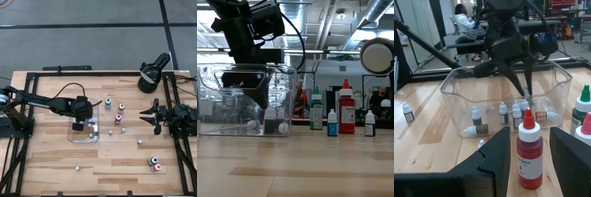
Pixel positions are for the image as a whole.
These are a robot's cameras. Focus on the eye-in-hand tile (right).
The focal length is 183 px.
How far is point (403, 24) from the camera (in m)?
0.643
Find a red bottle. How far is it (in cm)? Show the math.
Pixel: (529, 149)
Edges: (516, 148), (542, 148)
Span in the image = 542 - 516 = 26 px
Physical span ~ 3.3 cm
Depth = focal length * physical span / span in the image = 183 * 3.3 / 26 = 23.2 cm
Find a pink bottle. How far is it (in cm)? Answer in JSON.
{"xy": [587, 131], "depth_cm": 20.7}
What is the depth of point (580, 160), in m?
0.067
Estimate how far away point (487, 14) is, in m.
0.361
